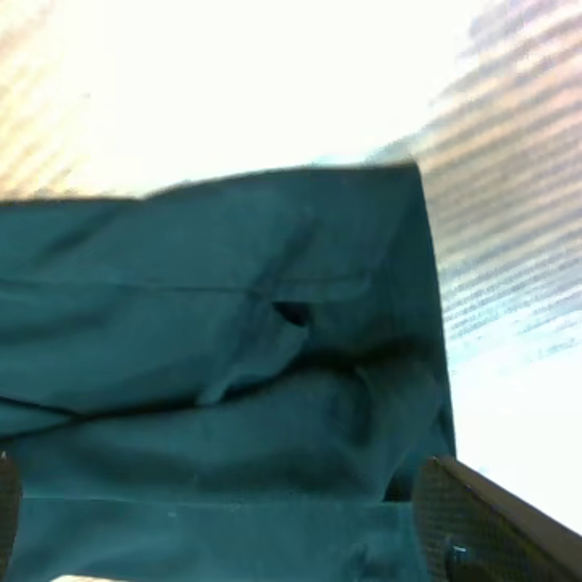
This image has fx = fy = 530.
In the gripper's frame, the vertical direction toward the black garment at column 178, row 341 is down.
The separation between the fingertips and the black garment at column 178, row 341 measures 172 mm.
